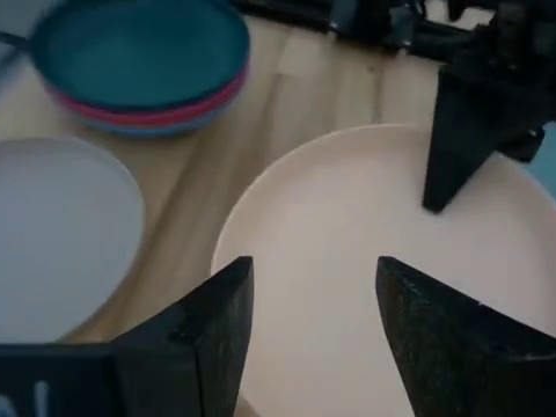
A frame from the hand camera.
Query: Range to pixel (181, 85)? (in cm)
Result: approximately 34 centimetres
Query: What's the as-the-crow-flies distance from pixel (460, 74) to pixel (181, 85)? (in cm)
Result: approximately 24 centimetres
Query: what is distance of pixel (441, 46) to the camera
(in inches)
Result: approximately 21 inches
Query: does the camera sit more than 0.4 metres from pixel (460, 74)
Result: nope
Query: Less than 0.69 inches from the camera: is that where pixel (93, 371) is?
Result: nope
